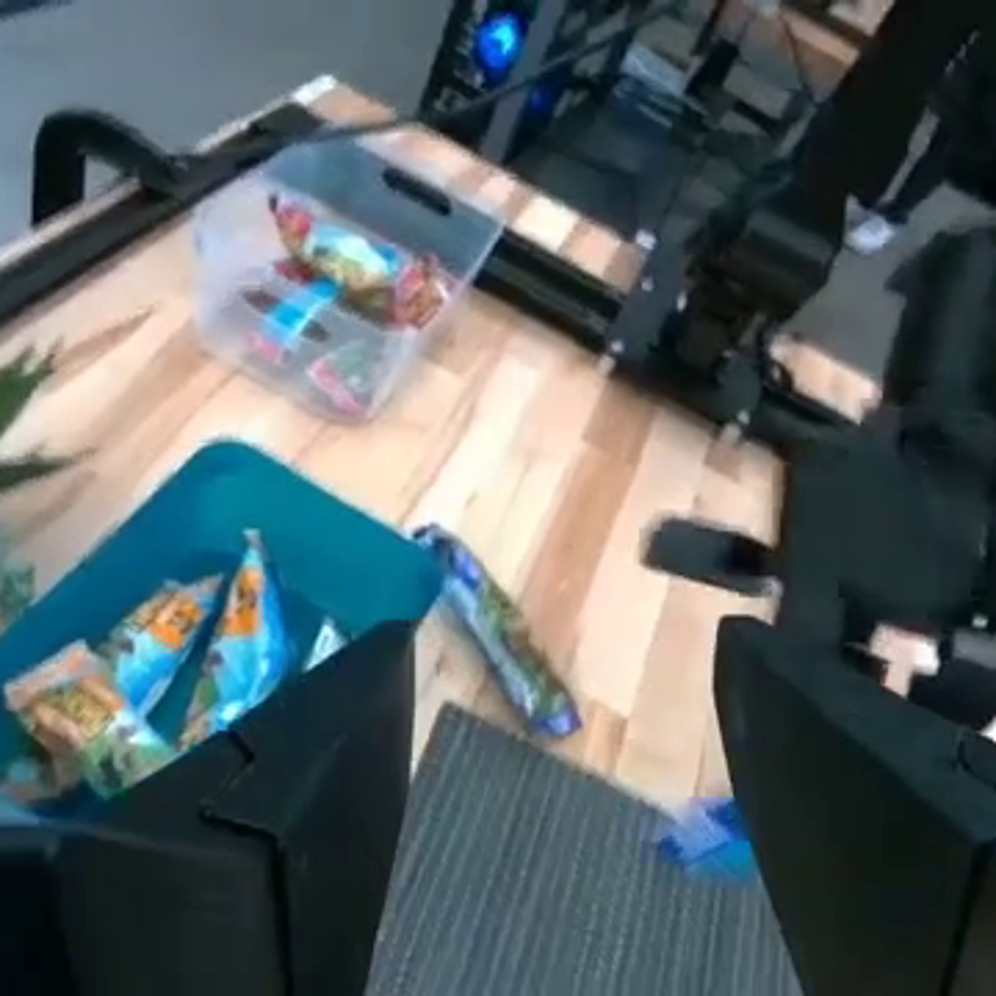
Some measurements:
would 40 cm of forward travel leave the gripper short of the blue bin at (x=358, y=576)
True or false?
false
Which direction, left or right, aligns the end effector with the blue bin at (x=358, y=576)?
left
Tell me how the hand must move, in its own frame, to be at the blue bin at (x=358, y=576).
left: 7.5 cm; down: 12.3 cm; forward: 29.7 cm
